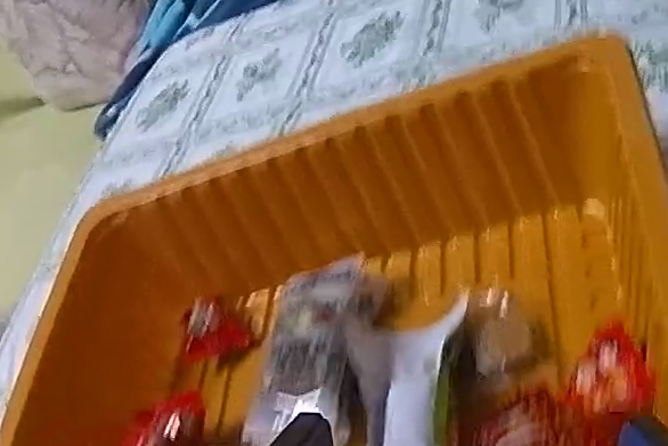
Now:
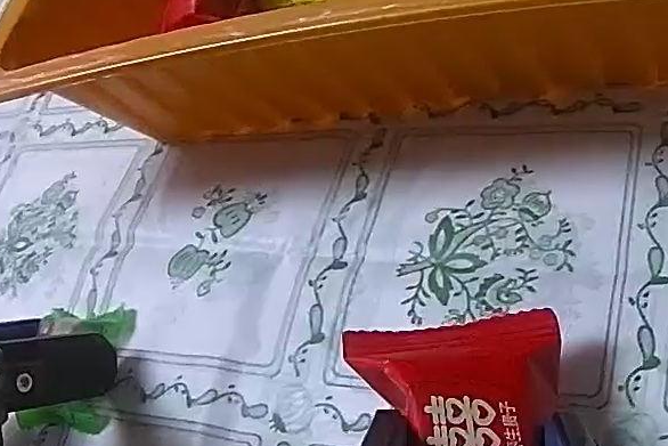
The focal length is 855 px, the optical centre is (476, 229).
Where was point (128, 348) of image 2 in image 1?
out of view
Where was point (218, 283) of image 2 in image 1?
out of view
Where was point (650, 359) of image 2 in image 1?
out of view
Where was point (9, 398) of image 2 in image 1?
out of view
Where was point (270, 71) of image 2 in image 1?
out of view
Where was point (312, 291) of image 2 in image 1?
out of view
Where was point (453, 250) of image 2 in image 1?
out of view
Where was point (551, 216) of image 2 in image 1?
out of view
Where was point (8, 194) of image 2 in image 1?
out of view
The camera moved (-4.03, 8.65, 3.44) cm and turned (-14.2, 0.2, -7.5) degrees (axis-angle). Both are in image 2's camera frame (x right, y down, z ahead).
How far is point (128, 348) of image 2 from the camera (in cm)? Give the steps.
Match in image 1: out of view, so can't triangulate
Depth ≈ 24.3 cm
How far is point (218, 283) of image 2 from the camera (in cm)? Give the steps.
Match in image 1: out of view, so can't triangulate
Depth ≈ 24.6 cm
